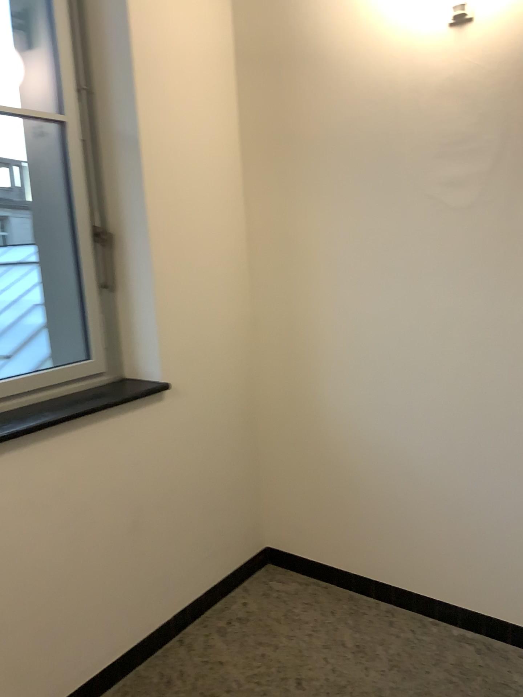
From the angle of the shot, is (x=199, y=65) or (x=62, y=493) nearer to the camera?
(x=62, y=493)

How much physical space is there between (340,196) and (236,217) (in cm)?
54

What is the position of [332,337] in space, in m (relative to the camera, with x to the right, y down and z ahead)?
(0.32, -0.01, 2.56)

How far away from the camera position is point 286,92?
2.49 meters

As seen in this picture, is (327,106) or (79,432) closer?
(79,432)

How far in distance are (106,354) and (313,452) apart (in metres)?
1.05

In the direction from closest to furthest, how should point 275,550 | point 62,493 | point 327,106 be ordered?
point 62,493 → point 327,106 → point 275,550

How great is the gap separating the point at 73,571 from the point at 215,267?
53.5 inches

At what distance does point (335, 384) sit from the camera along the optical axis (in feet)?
8.50

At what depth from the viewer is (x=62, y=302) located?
248 centimetres

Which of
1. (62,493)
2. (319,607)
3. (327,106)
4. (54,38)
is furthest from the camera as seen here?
(319,607)

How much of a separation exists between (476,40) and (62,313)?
1909 mm

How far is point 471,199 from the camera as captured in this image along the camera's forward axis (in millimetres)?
2109

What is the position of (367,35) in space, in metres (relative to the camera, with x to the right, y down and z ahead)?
(0.41, -1.18, 2.23)

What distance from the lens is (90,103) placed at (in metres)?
2.31

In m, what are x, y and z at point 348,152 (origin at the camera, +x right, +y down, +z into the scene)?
(0.36, -0.77, 2.36)

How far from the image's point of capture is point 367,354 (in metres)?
2.47

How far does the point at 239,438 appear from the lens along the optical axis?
283cm

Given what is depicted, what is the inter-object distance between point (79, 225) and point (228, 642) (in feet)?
5.90

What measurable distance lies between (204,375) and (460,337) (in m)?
1.10

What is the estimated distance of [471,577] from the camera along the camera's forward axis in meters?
2.36

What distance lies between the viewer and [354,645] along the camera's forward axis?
2.34 meters

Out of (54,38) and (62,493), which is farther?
(54,38)
